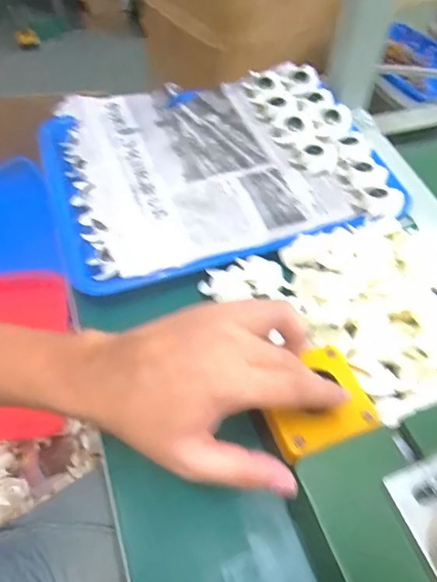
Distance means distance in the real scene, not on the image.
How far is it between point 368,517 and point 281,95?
18.07 inches

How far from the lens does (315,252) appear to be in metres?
0.43

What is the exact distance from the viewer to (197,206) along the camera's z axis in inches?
18.43

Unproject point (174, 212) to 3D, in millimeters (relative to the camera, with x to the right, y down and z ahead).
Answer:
(-42, -75, 463)

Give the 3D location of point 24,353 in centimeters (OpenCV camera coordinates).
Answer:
(-11.5, 3.8, 28.8)

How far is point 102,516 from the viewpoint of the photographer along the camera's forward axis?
0.49 meters

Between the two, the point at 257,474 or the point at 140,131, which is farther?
the point at 140,131

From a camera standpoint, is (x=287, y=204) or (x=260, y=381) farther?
(x=287, y=204)

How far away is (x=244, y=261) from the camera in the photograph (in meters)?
0.43

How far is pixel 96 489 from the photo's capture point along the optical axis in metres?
0.51

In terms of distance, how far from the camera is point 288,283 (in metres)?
0.43

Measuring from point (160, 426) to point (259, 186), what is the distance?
0.978 feet

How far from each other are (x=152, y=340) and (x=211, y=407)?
5.4 cm

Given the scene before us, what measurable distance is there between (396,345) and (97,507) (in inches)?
13.38

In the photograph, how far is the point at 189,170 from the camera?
1.636ft

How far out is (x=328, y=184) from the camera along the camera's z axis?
1.606 feet

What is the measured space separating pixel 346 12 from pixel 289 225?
280mm

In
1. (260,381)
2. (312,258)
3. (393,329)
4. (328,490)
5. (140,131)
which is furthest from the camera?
(140,131)

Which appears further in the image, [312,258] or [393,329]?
[312,258]

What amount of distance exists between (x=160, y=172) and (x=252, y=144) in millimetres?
109

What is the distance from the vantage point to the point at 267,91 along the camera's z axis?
56.5 centimetres

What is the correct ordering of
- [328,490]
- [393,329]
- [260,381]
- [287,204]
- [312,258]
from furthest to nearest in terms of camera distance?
[287,204]
[312,258]
[393,329]
[328,490]
[260,381]

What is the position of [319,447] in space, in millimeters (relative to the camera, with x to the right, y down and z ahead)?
(65, 100, 303)
